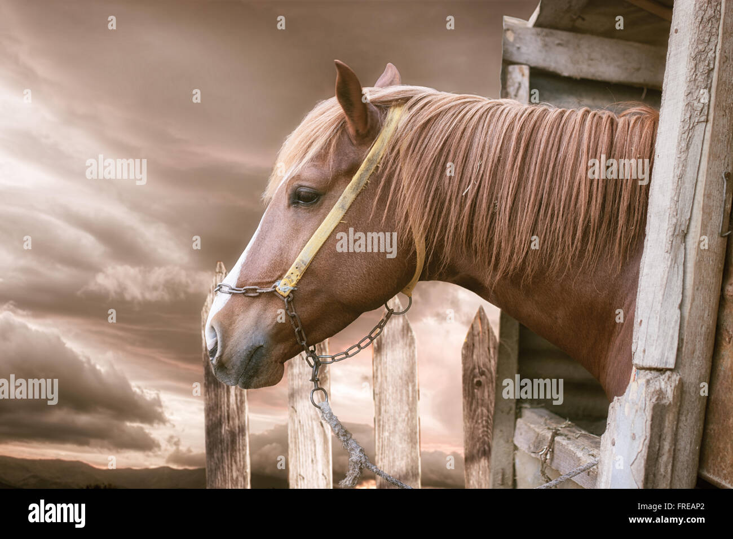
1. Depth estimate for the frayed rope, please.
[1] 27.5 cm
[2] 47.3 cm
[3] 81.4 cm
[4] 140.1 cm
[3]
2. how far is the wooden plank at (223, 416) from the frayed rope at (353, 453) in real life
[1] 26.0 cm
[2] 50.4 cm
[2]
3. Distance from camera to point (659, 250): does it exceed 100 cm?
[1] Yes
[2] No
[2]
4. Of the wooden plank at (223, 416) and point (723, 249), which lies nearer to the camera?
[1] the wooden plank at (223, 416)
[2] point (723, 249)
[2]
